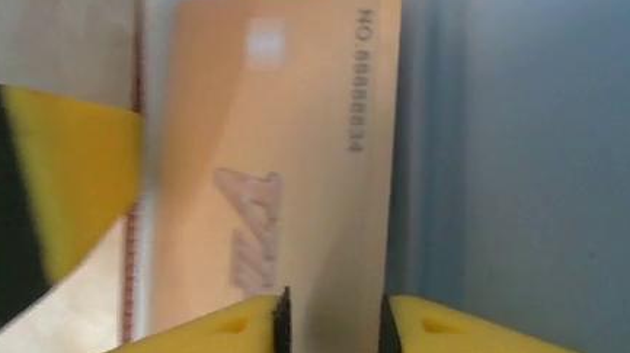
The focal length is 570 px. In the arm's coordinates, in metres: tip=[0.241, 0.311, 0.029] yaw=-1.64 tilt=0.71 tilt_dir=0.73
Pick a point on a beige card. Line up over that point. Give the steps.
Beige card: at (278, 156)
Spot straight below the gripper: (361, 308)
Offset right in the image ≈ -0.019 m
Offset up in the image ≈ 0.027 m
Image right, in the arm's axes = (cos(yaw), sin(yaw)) = (cos(-1.64), sin(-1.64)) = (-0.069, -0.998)
Image up, in the arm's axes = (-sin(yaw), cos(yaw)) = (0.998, -0.069)
Move = offset right × image right + offset up × image up = -0.019 × (-0.069, -0.998) + 0.027 × (0.998, -0.069) = (0.028, 0.017) m
New position = tip + move = (0.241, 0.311) + (0.028, 0.017) = (0.269, 0.328) m
Length of the move = √(0.028² + 0.017²) = 0.033 m
Lined up before the move (within 0.02 m)? 0.033 ≥ 0.02, so no
